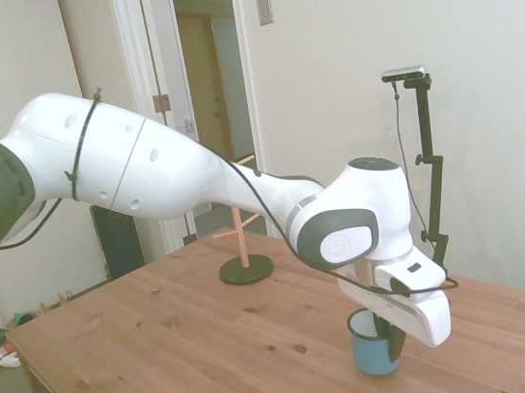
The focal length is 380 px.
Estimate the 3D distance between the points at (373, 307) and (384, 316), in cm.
2.3
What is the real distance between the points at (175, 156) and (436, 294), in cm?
37.7
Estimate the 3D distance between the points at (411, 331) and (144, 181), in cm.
41.4
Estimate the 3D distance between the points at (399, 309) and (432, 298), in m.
0.062
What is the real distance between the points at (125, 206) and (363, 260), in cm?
31.9
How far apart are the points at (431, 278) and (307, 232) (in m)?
0.179
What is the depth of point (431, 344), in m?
0.512
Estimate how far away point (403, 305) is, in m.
0.539
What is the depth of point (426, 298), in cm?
50.2
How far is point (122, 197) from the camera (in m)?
0.387
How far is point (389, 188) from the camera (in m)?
0.488
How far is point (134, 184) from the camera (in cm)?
38.2
